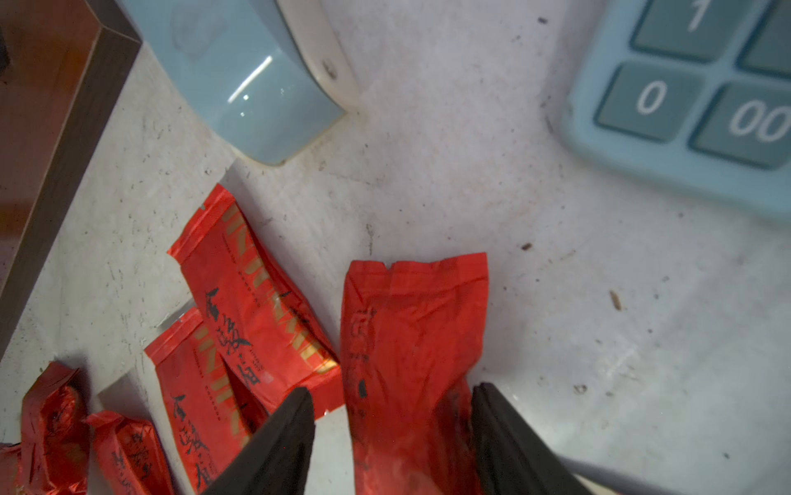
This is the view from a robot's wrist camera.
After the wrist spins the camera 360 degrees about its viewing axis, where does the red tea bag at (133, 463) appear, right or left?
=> left
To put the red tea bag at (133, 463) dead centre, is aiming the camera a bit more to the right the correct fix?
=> no
